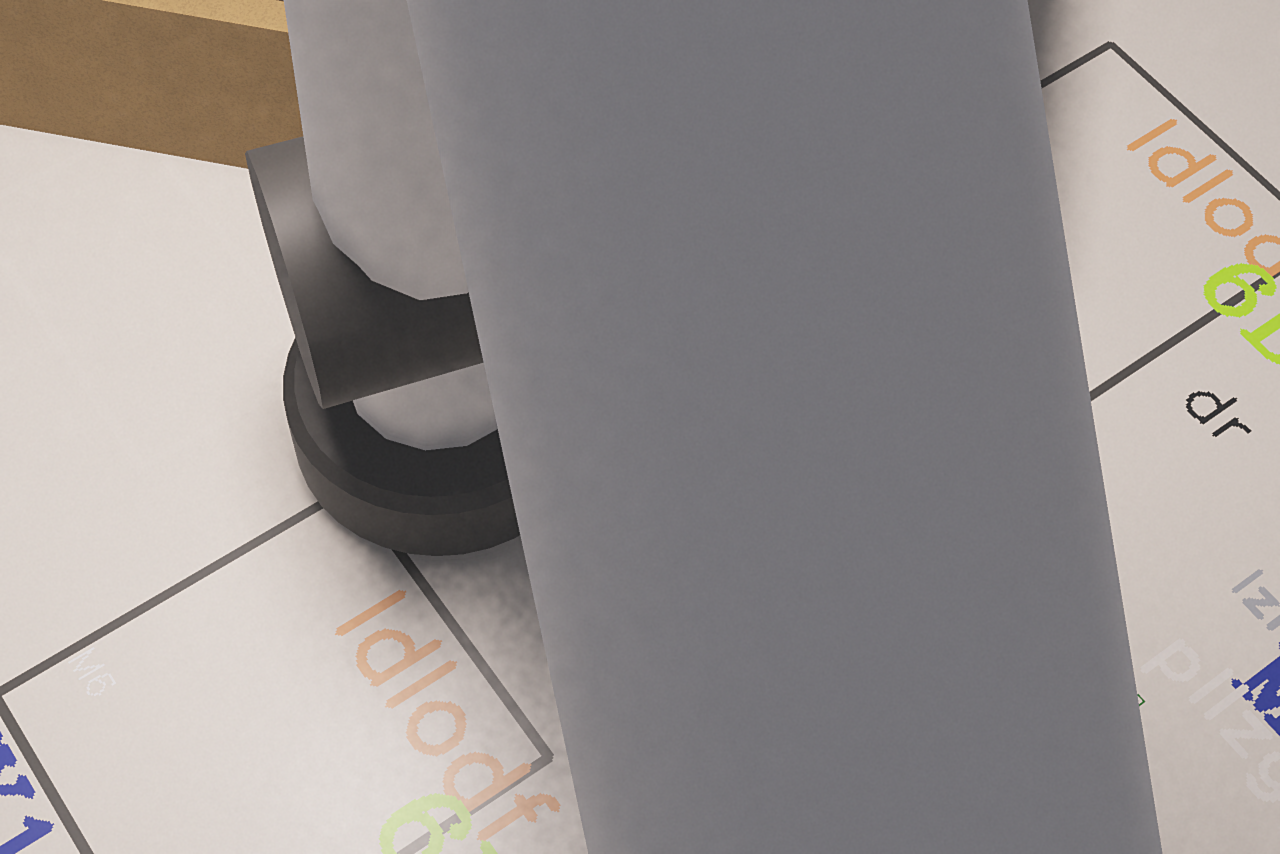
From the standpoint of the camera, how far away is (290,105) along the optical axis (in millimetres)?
604

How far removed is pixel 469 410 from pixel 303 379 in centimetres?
6.0

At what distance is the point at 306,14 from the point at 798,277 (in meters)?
0.24

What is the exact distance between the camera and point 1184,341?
615 mm

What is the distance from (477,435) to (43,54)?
0.679 ft

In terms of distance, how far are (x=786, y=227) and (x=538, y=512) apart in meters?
0.04

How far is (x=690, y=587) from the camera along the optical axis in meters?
0.15

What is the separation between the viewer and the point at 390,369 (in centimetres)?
48.0

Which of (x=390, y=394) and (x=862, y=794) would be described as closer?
(x=862, y=794)

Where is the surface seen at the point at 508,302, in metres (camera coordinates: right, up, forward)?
(-0.012, 0.011, 0.159)

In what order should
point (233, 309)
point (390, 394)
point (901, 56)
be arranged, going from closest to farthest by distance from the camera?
point (901, 56), point (390, 394), point (233, 309)

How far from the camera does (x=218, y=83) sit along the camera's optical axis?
0.60 metres

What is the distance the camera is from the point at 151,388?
1.940 ft

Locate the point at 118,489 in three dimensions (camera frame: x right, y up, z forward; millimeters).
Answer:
(-165, -20, 572)

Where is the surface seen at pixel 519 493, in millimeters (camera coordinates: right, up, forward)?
(-11, -6, 169)

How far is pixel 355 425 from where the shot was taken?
547mm

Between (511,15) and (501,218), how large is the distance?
0.02m

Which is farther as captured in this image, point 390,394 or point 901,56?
point 390,394

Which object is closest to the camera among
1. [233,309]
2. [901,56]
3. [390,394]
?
[901,56]

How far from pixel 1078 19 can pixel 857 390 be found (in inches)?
22.89

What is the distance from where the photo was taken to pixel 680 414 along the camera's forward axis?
5.90 inches

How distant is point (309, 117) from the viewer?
410 millimetres

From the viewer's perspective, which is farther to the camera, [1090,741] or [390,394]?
[390,394]
